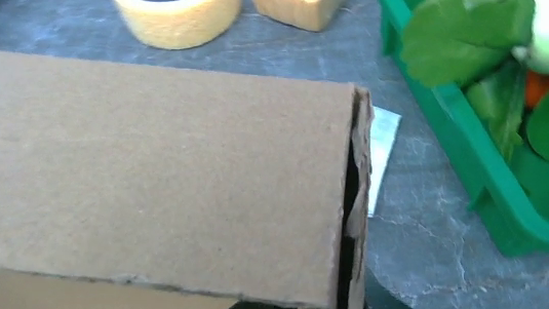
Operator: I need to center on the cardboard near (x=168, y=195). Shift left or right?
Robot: left
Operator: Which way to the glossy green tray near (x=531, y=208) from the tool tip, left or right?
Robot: right
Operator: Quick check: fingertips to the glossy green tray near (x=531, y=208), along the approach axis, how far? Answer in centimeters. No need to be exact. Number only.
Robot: 5
